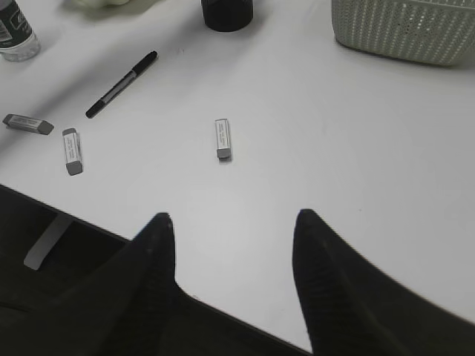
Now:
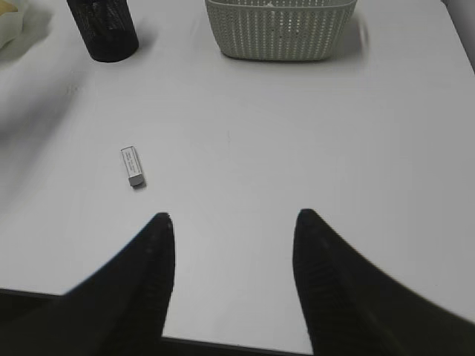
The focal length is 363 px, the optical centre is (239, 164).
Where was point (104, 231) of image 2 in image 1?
[184, 194]
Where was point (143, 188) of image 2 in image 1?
[228, 162]
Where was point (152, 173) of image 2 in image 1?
[239, 149]
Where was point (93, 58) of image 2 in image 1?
[206, 24]
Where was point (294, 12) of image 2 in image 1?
[430, 8]
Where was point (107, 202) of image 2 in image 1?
[193, 167]
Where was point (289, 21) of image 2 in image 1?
[422, 17]
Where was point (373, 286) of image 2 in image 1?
on the gripper
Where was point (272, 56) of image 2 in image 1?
[390, 52]
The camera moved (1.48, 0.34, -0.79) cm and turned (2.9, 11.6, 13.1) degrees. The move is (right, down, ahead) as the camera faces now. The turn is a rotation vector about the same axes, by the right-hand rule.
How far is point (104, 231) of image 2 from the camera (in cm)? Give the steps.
In image 1: (184, 194)
Lens distortion: small
Without the rotation = (184, 194) rotated by (-2.9, -11.6, -13.1) degrees = (116, 236)
Shift in x = 116 - 104 = 12 px
Pixels from centre = 116 - 239 = -123 px
Depth = (focal length * move right - pixels from centre * move ahead) / shift = (363 * 1.48 - (-123) * (-0.79)) / 12 = (537.24 - 97.17) / 12 = 440.07 / 12 = 36.7 cm
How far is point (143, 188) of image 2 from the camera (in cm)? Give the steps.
In image 1: (228, 162)
Lens distortion: small
Without the rotation = (228, 162) rotated by (-2.9, -11.6, -13.1) degrees = (155, 192)
Shift in x = 155 - 143 = 12 px
Pixels from centre = 155 - 239 = -84 px
Depth = (focal length * move right - pixels from centre * move ahead) / shift = (363 * 1.48 - (-84) * (-0.79)) / 12 = (537.24 - 66.36) / 12 = 470.88 / 12 = 39.2 cm
